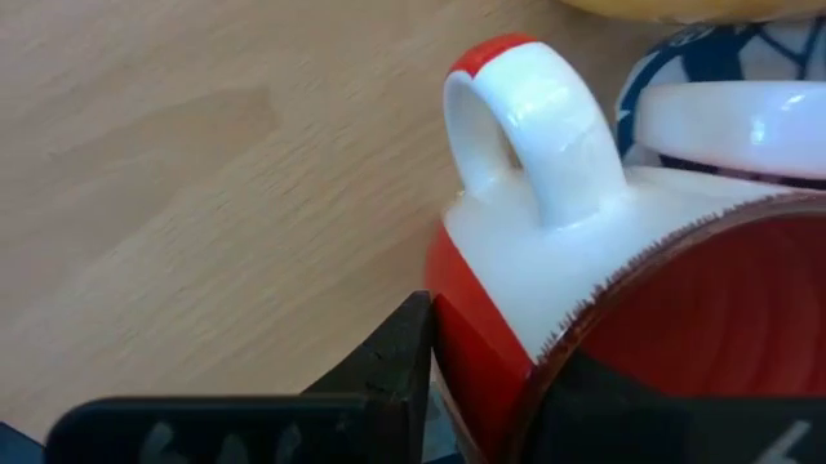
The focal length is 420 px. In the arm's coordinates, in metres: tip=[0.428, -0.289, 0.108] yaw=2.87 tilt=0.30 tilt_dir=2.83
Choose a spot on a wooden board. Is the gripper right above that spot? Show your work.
Wooden board: pixel (194, 168)
Spot straight below the gripper: (403, 240)
Gap right in the picture ≈ -0.067 m
Gap up in the picture ≈ 0.030 m
Picture right, in the arm's axes = (cos(yaw), sin(yaw)) = (cos(2.87), sin(2.87)) = (-0.963, 0.268)
Picture up, in the arm's axes = (-sin(yaw), cos(yaw)) = (-0.268, -0.963)
Move = gap right × picture right + gap up × picture up = -0.067 × (-0.963, 0.268) + 0.030 × (-0.268, -0.963) = (0.056, -0.047) m
Goal = tip + move = (0.428, -0.289) + (0.056, -0.047) = (0.484, -0.336) m
Length of the move = √(0.056² + (-0.047)²) = 0.073 m
Lined up (within 0.02 m)? 0.073 ≥ 0.02, so no
